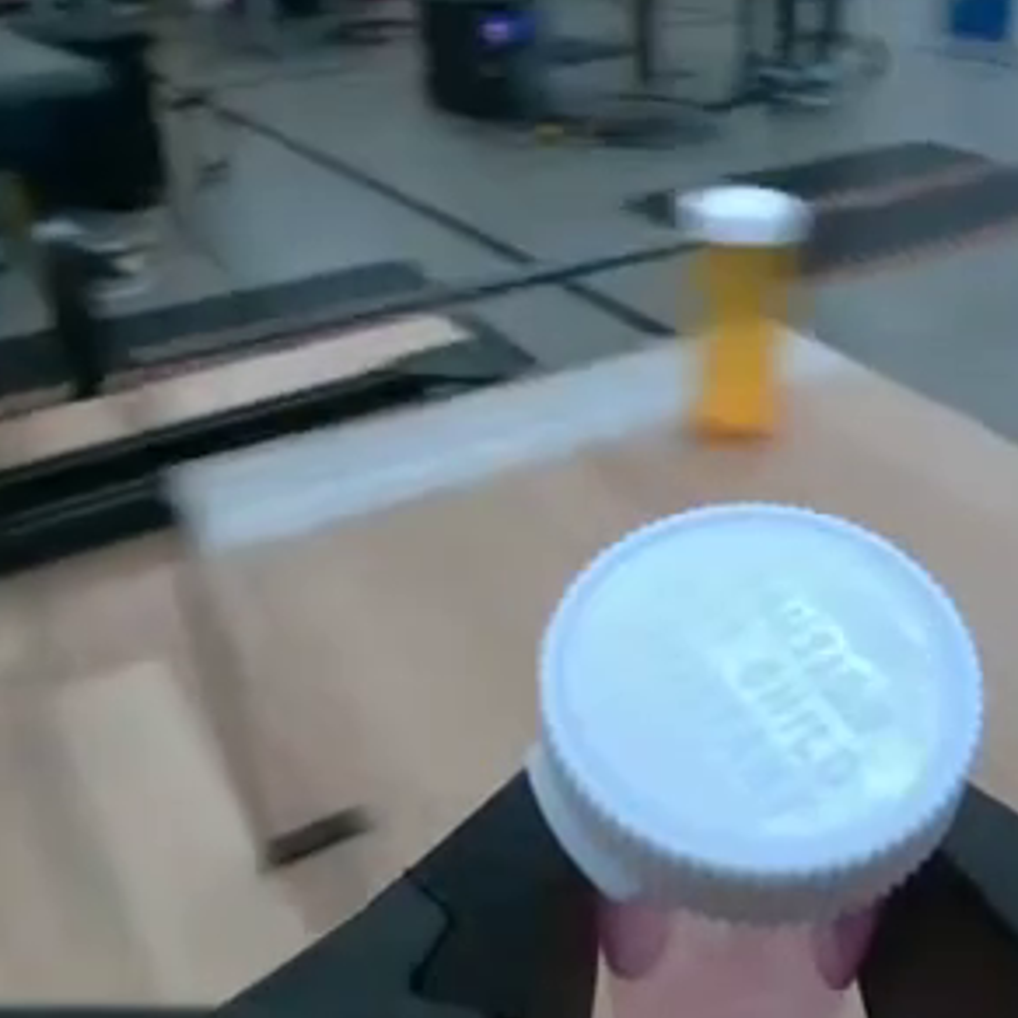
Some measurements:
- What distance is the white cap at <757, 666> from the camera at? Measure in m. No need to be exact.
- 0.07 metres
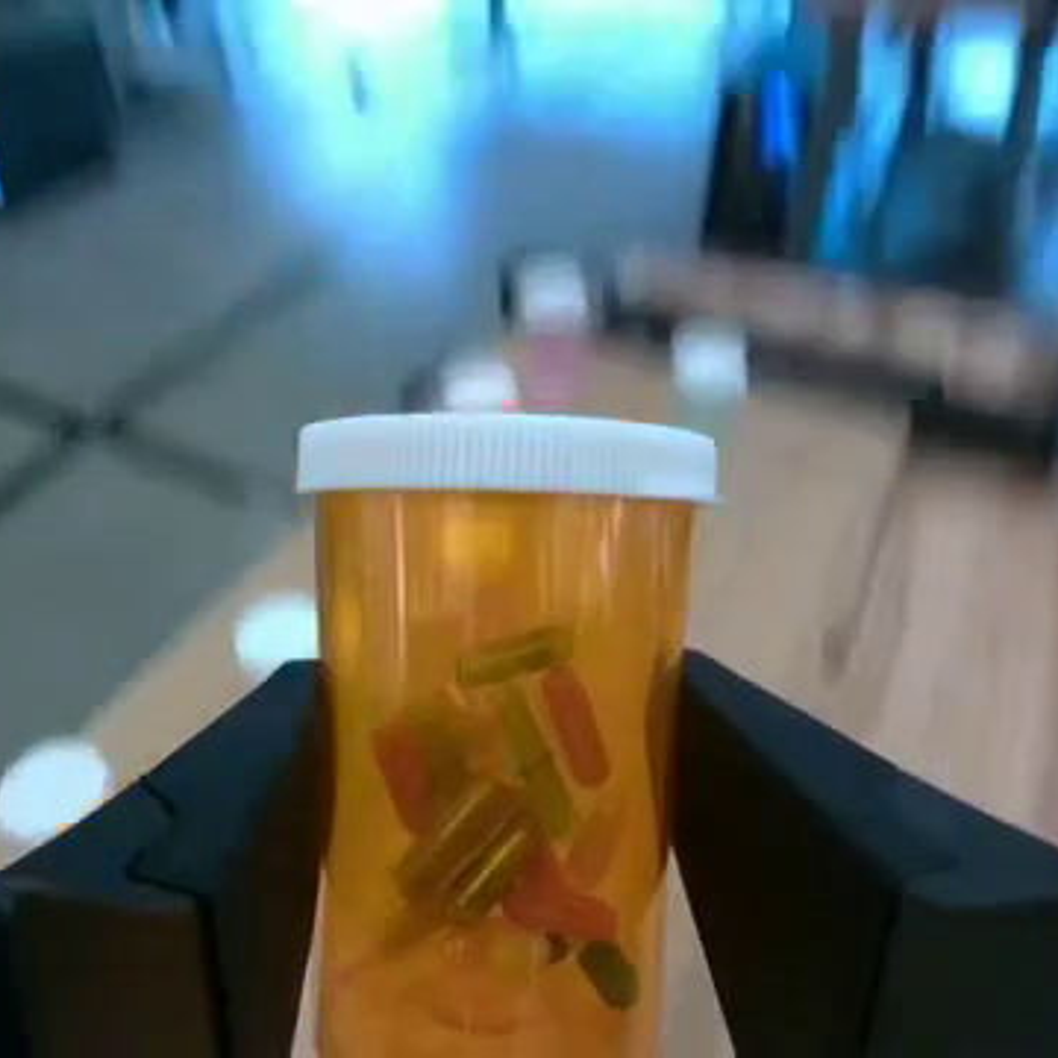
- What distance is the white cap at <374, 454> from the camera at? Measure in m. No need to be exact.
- 0.09 metres
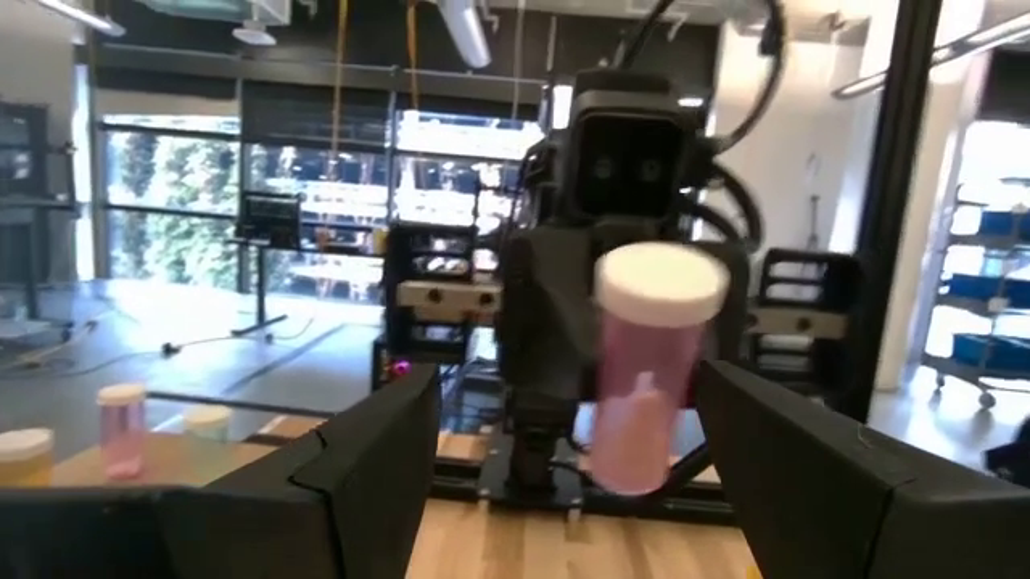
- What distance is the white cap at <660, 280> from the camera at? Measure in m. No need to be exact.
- 0.11 metres
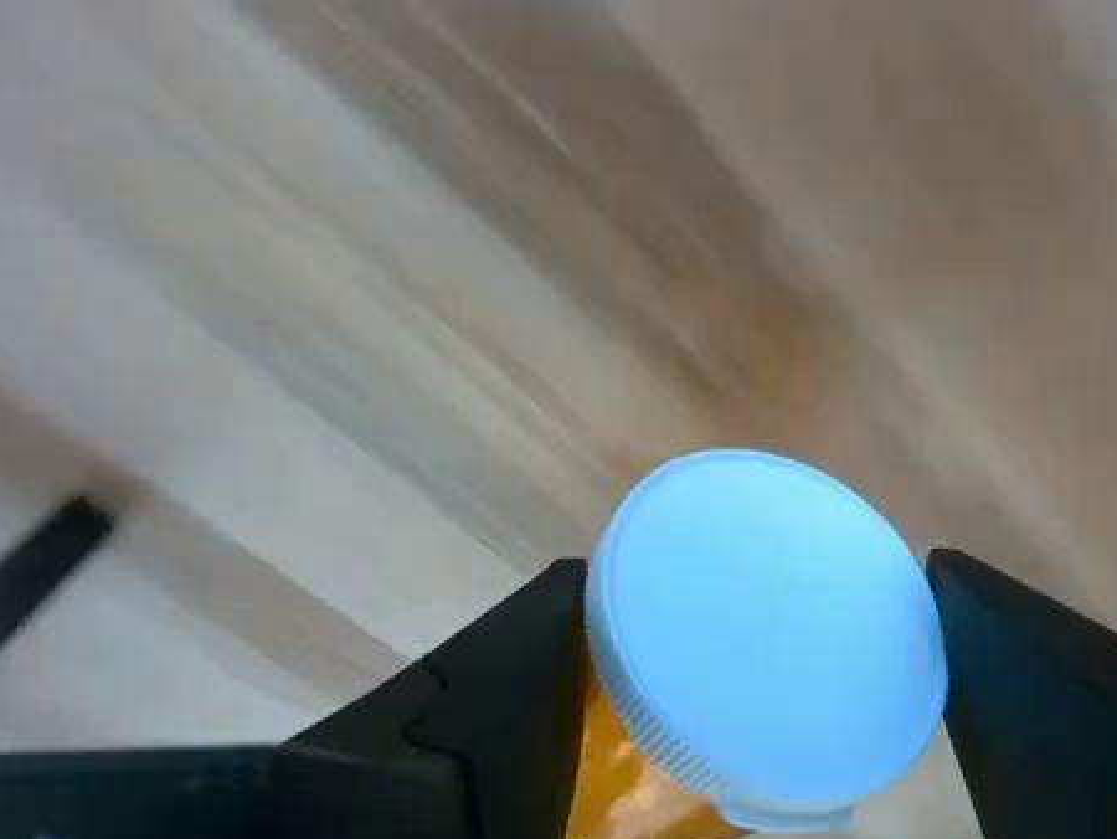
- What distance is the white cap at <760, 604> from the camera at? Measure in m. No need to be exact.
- 0.09 metres
